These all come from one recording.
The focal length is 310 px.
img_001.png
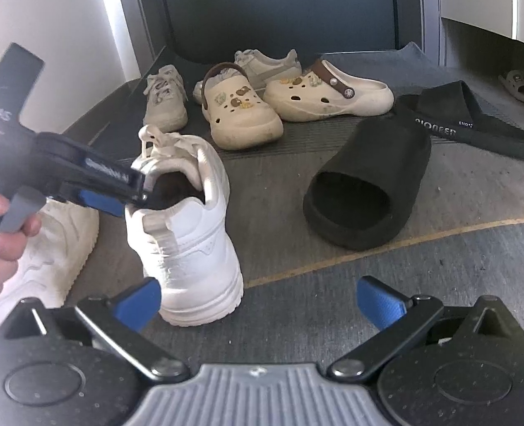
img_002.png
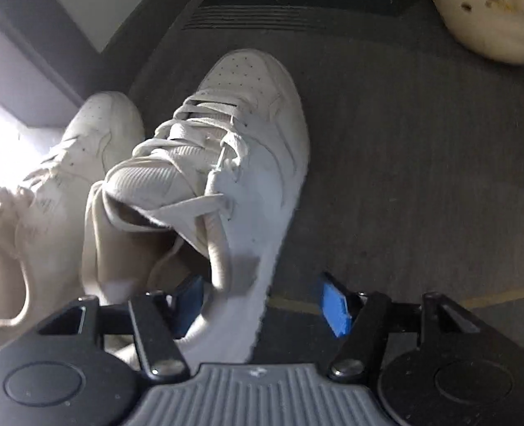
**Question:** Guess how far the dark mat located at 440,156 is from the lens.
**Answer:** The camera is 293 mm from the dark mat located at 440,156.

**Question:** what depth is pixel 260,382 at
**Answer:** Roughly 55 mm from the viewpoint.

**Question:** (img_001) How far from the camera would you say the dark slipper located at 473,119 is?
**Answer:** I'd say 419 mm.

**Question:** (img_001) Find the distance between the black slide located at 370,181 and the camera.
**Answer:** Close to 300 mm.

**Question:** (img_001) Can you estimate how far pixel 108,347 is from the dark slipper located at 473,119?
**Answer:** I'd say 565 mm.

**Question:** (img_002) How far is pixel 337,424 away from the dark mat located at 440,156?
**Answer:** About 322 mm, straight-line.

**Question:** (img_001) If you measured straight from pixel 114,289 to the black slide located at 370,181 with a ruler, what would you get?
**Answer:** My estimate is 306 mm.

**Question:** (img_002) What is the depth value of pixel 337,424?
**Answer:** Close to 45 mm.

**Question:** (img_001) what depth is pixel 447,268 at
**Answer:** 282 mm or so.

